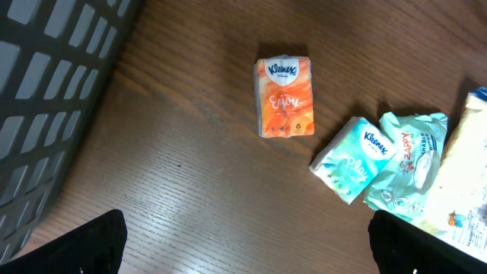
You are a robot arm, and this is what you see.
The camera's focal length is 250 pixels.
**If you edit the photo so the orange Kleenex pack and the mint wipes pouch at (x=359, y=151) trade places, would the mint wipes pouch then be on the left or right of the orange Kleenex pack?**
left

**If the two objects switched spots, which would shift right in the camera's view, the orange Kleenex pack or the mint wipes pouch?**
the orange Kleenex pack

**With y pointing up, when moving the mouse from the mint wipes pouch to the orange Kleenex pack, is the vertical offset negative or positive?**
positive

